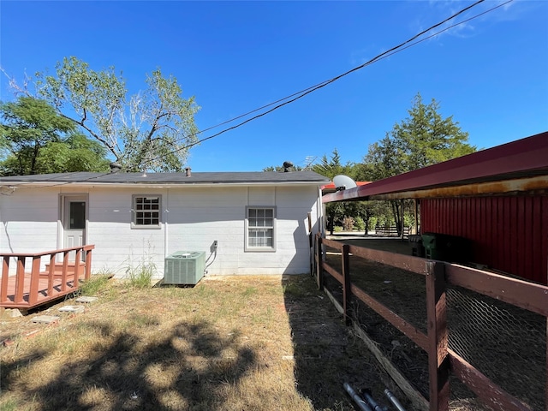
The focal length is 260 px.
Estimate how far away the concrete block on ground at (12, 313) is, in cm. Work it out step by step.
Endpoints: (0, 315), (23, 315)
Actual span ≈ 40.8 cm
Apparent span = 23 − 0 = 23 px
Depth = focal length × actual span ÷ apparent span = 260 × 40.8 ÷ 23 = 461.2 cm
